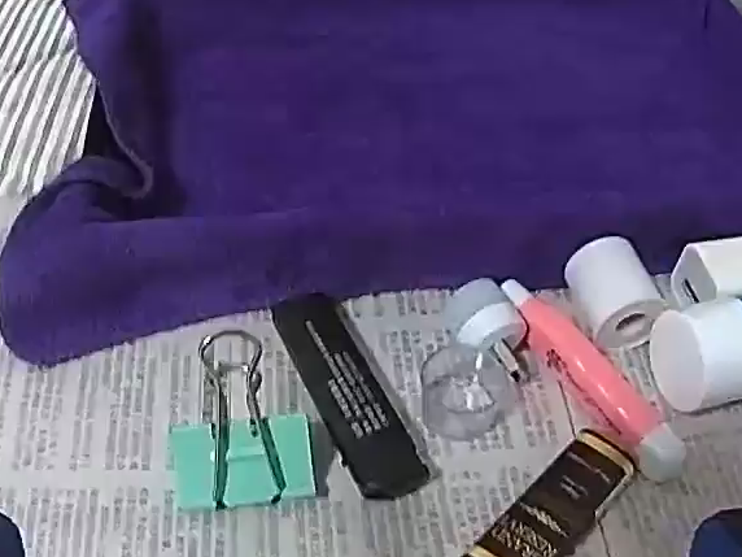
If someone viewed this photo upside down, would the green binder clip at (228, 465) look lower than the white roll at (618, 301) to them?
No.

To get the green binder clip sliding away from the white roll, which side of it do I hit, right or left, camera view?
Right.

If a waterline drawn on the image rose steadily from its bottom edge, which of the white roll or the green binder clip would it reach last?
The white roll.

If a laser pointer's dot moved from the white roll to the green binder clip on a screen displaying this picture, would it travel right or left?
Left.

